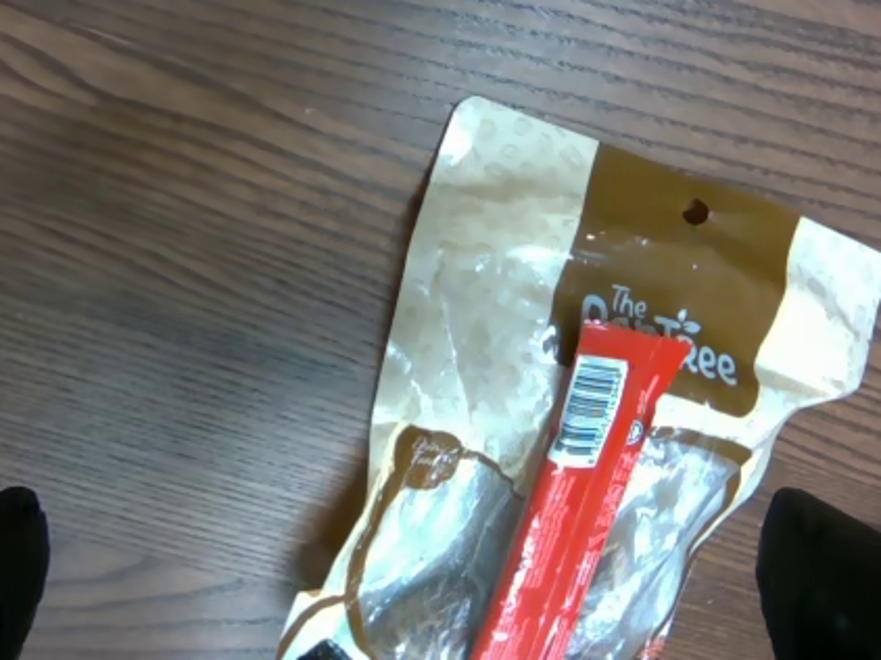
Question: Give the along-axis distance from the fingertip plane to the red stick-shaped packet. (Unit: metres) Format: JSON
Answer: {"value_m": 0.091}

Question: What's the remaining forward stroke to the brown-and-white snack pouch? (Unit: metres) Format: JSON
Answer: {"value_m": 0.115}

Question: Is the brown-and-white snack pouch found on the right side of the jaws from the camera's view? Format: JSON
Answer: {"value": true}

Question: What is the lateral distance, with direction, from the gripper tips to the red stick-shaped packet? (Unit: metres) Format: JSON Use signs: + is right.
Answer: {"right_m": 0.067}

